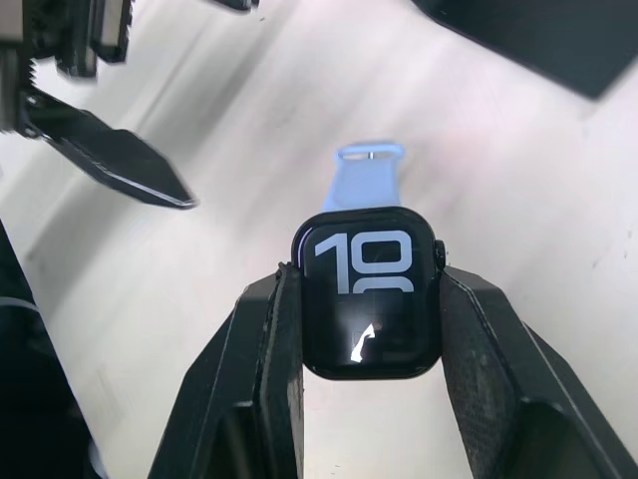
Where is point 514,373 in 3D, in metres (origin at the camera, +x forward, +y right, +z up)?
(0.059, 0.030, -0.020)

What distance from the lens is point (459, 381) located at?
0.263 ft

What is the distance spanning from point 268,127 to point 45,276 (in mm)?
222

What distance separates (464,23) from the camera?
186 mm

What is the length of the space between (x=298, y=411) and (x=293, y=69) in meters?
0.211

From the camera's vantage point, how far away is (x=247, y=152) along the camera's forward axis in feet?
0.764

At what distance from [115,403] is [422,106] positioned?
23.6 centimetres

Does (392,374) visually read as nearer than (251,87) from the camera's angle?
Yes

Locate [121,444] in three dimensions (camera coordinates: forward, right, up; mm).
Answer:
(217, -111, -115)

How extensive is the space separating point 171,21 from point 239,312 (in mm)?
333

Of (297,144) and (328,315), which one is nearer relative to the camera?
(328,315)

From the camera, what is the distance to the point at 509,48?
0.561ft

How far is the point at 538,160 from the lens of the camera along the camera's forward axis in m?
0.152

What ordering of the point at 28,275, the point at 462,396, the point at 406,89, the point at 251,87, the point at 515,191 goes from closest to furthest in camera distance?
1. the point at 462,396
2. the point at 515,191
3. the point at 406,89
4. the point at 251,87
5. the point at 28,275

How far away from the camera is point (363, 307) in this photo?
91 millimetres

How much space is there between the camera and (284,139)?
222 millimetres

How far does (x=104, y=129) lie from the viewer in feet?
0.491

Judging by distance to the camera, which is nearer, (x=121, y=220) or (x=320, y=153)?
(x=320, y=153)

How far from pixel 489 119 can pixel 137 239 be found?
0.222 meters

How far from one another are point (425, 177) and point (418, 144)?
0.018 m

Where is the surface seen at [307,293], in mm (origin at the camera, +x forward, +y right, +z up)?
(95, -3, -13)

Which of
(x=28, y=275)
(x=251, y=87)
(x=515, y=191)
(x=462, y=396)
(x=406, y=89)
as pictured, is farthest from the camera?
(x=28, y=275)

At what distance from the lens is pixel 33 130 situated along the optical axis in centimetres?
14.5
